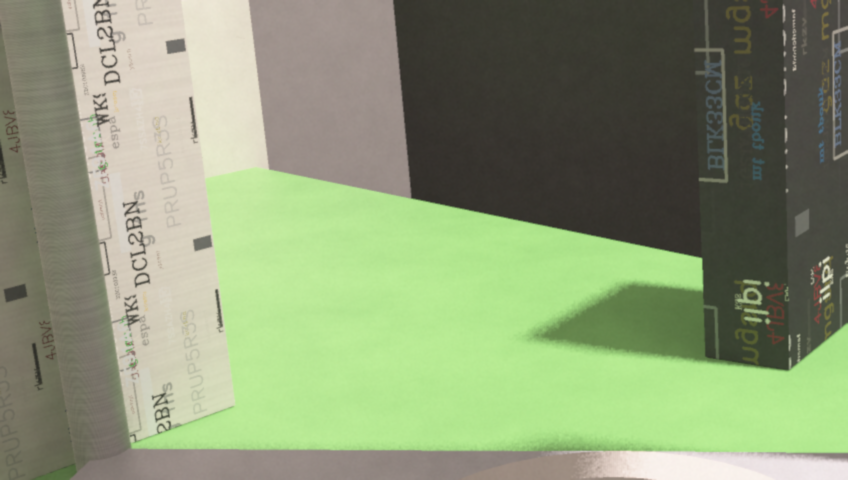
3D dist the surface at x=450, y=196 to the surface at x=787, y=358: 649 millimeters
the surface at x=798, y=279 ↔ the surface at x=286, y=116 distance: 3300 millimeters
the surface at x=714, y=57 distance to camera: 525 millimeters
